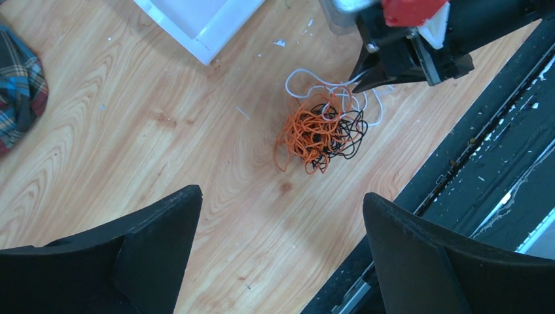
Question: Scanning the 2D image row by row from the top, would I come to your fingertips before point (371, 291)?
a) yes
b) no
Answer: a)

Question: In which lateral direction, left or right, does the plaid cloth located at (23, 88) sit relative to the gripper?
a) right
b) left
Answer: b)

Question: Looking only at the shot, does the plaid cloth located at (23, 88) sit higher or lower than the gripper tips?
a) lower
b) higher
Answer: b)

